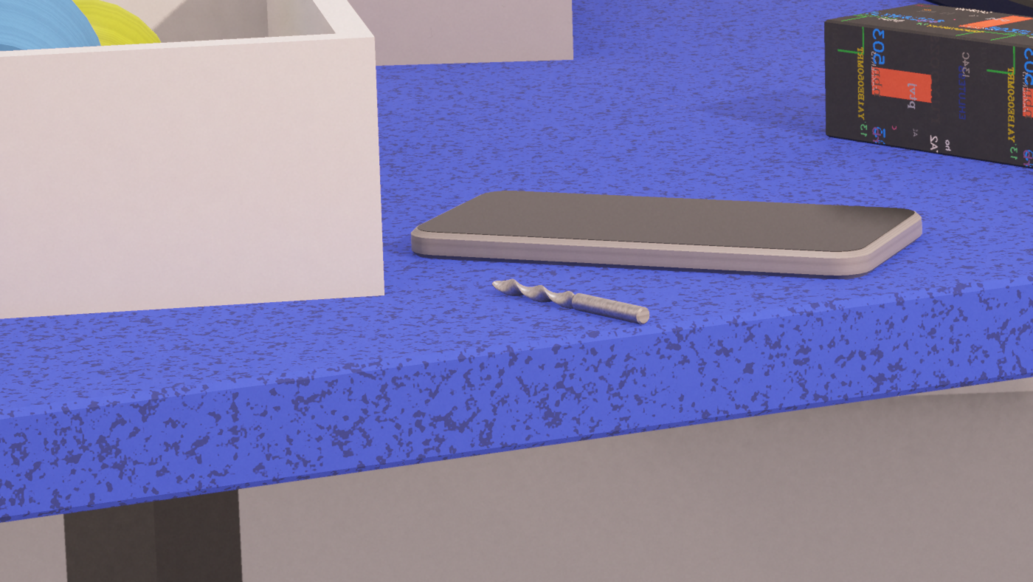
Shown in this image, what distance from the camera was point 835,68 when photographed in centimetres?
144.4

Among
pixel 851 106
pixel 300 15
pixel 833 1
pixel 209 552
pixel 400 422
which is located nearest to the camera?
pixel 400 422

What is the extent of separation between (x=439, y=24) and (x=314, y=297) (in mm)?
418

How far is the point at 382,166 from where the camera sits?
142.6 centimetres

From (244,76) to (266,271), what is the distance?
5.7 cm

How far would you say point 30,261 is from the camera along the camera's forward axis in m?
1.211

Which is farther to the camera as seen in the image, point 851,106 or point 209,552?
point 209,552

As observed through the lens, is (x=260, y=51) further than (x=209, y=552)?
No

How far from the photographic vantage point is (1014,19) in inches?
56.36

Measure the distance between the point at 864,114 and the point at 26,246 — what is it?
1.134ft

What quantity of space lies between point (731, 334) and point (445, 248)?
4.70 inches

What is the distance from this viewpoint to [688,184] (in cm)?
137.8

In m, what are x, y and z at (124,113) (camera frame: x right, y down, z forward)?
(-0.111, -0.050, 1.206)

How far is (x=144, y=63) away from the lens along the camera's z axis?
1204mm

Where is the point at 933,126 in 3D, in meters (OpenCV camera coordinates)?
(0.138, -0.054, 1.415)

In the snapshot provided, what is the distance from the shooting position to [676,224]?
127.3 cm

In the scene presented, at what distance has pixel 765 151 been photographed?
1.432 m
